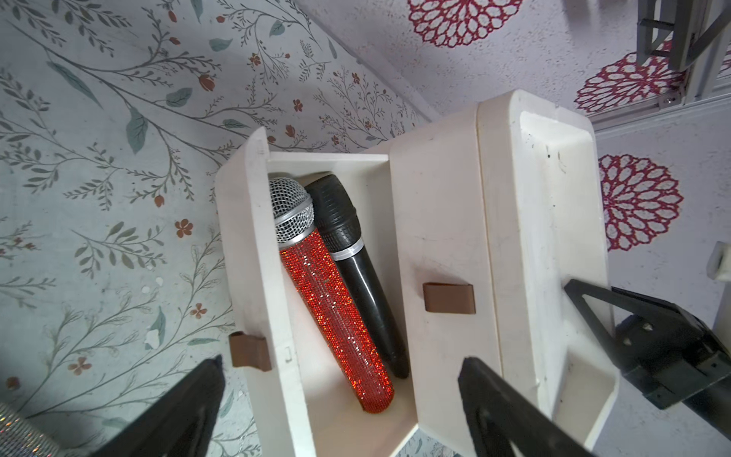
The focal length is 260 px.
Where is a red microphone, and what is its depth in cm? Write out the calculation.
Position in the image: (308, 262)
Edge pixels: (274, 178), (376, 412)
Span in the image = √((376 − 274)² + (412 − 178)²) = 255 px
Physical span ≈ 21.6 cm
Depth = focal length × physical span / span in the image = 260 × 21.6 / 255 = 22.0 cm
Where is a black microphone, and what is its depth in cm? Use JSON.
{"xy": [336, 219], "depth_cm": 21.8}
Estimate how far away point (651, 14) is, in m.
0.271
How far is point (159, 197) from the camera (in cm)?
24.2
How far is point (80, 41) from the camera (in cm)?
21.1
